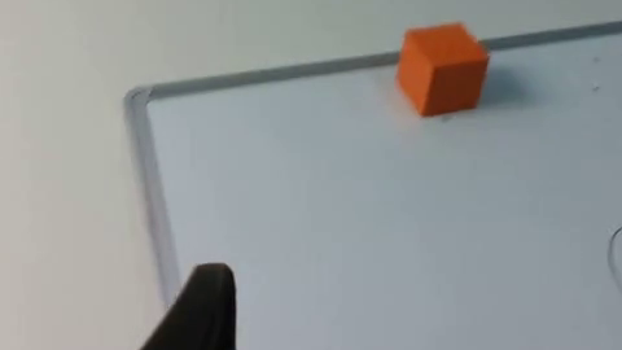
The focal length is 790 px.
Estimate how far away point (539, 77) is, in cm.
67.4
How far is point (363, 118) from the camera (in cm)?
62.6
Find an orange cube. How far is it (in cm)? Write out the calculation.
Position in the image: (445, 70)
Endpoints: (397, 70), (486, 70)
Size in pixels = 486 - 397 = 89 px
Actual size ≈ 7.0 cm
Distance from the camera = focal length · actual size / size in pixels = 790 · 7.0 / 89 = 62.1 cm
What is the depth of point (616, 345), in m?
0.485
